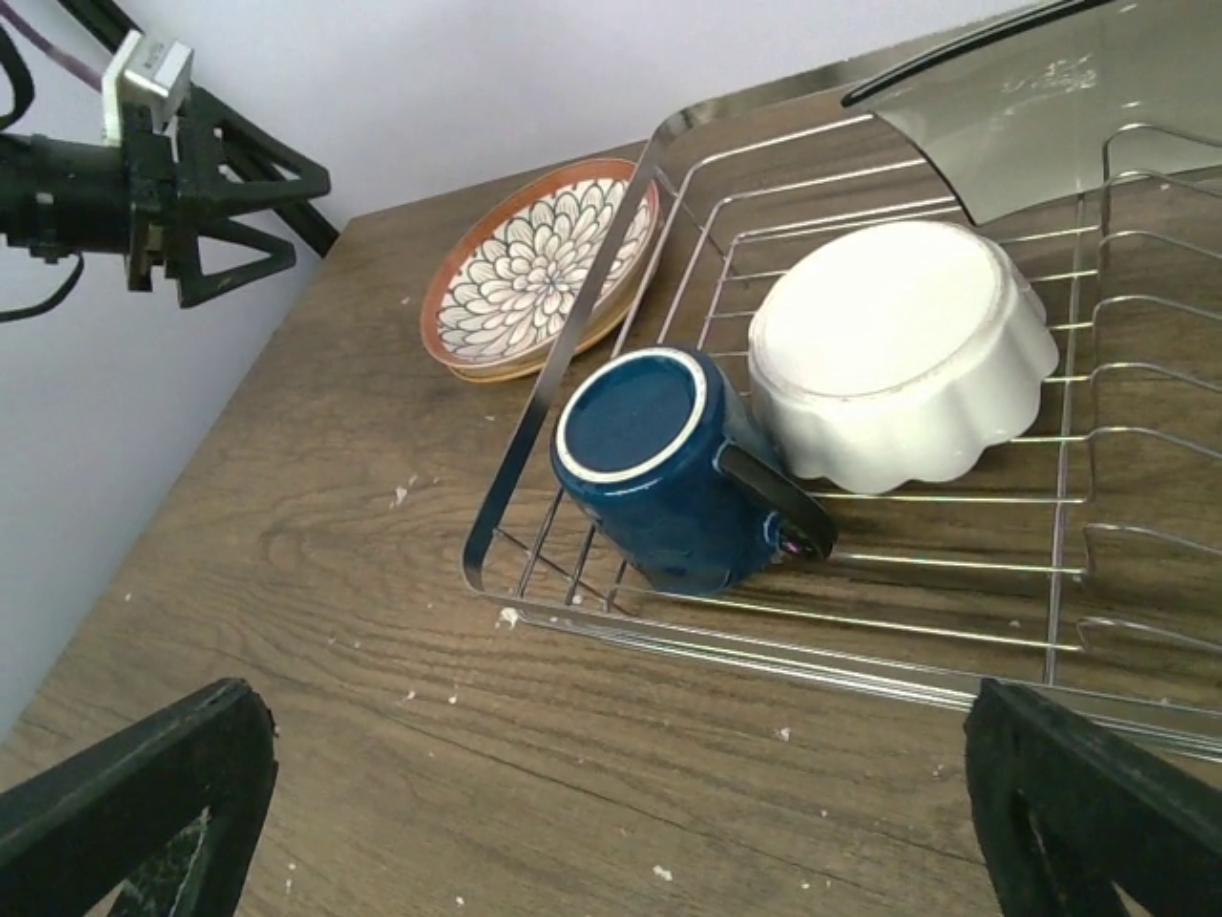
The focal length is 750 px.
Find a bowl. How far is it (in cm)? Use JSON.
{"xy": [902, 354], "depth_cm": 31.2}
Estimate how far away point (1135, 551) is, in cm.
29.3
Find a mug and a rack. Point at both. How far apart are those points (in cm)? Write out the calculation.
Mug: at (663, 457), depth ≈ 28.8 cm
Rack: at (1058, 572), depth ≈ 27.6 cm
Gap in the image plane ≈ 15.3 cm
Depth gap = 28.8 - 27.6 = 1.2 cm
Straight-line distance = √(gap in the image plane² + depth gap²) = √(15.3² + 1.2²) = 15.3 cm
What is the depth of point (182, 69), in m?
0.426
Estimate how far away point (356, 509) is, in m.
0.571
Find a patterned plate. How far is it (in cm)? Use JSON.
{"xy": [503, 291], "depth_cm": 59.9}
